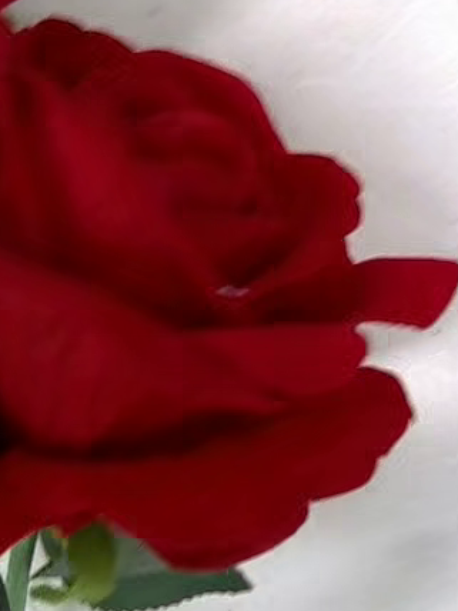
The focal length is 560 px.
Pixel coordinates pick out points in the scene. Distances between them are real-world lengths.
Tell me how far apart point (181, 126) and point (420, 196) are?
0.046 m

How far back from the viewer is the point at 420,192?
0.104 m

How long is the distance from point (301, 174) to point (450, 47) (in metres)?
0.033

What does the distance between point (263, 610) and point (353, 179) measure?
0.395 ft

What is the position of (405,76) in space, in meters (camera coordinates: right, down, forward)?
(0.031, -0.040, 0.097)

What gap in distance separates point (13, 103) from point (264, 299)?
0.056 metres

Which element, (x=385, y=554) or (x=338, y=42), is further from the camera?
(x=385, y=554)

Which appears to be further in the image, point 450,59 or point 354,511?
point 354,511

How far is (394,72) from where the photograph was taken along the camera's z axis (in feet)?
0.318

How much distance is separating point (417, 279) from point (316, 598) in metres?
0.094

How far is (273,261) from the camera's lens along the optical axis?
10.5 cm

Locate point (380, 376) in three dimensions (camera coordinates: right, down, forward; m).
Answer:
(0.032, 0.015, 0.117)

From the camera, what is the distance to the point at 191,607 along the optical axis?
159 millimetres

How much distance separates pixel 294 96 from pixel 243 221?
2.5 cm

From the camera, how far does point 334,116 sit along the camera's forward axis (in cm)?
10.1

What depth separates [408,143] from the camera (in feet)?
0.331

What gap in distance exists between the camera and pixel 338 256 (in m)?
0.109

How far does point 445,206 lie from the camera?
0.341 feet

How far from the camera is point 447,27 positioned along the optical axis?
0.093 m

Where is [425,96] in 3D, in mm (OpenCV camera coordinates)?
(35, -37, 97)
